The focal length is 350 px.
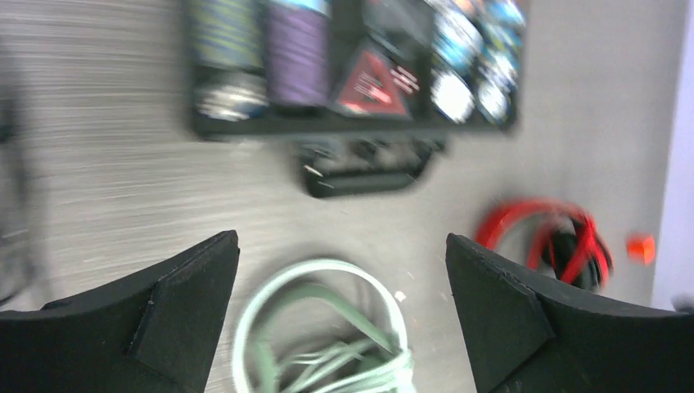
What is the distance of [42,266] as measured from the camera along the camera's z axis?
0.922 feet

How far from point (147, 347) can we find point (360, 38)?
0.933ft

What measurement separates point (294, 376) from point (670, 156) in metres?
0.68

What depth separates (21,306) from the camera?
11.01 inches

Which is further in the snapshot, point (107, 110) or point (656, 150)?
point (656, 150)

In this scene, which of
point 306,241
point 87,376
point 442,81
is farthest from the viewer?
point 306,241

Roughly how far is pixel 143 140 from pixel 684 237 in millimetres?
805

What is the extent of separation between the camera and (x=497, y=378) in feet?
0.33

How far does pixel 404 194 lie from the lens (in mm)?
397

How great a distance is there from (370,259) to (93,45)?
0.32 metres

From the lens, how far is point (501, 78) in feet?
1.16

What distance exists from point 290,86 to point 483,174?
0.904 ft

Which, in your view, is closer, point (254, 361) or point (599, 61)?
point (254, 361)

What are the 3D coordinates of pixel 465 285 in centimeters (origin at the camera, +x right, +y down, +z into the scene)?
(4.1, 3.0, 12.2)

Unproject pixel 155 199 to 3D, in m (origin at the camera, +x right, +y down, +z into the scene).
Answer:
(-0.166, 0.001, 0.304)

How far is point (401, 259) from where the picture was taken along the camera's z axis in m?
0.41

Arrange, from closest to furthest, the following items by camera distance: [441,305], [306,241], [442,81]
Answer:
[442,81], [306,241], [441,305]

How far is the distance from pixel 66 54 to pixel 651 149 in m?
0.76

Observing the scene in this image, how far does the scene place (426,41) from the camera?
321mm

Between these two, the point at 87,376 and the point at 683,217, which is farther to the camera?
the point at 683,217

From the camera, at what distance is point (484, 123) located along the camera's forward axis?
1.187 ft

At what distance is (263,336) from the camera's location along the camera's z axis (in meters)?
0.33

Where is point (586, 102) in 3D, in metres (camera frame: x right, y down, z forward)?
(0.332, -0.133, 0.485)
